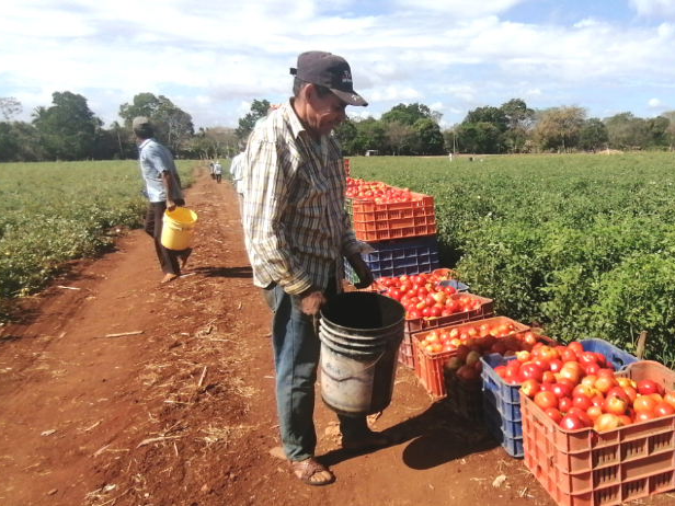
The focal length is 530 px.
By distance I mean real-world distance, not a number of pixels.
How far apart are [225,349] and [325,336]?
2800 millimetres

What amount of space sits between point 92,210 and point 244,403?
11878 millimetres

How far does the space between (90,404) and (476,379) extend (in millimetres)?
3109

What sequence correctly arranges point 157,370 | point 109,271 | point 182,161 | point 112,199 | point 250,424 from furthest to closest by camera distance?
point 182,161 → point 112,199 → point 109,271 → point 157,370 → point 250,424

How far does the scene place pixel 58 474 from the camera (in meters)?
3.40

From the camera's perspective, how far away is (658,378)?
3401 millimetres

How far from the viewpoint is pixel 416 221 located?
7344 millimetres

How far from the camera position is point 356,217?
7156 mm

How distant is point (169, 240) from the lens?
7.69 meters

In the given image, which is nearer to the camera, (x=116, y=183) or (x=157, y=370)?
(x=157, y=370)

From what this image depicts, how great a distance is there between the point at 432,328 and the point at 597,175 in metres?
19.9

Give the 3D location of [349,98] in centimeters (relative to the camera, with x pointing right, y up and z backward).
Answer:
(6, 81, -279)

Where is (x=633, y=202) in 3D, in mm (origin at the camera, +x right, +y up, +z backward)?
(5950, 1025, -10994)

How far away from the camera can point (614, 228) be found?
643cm

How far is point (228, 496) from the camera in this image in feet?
10.5

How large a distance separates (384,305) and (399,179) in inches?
754

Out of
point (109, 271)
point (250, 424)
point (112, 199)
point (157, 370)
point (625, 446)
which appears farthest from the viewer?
point (112, 199)

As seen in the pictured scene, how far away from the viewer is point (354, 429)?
11.9 feet

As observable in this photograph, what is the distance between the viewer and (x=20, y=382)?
4.77 m

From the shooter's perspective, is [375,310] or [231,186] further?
[231,186]

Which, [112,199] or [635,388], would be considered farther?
[112,199]

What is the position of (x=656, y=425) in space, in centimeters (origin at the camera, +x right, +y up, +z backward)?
(166, -90, -285)

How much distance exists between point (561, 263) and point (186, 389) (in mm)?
3849
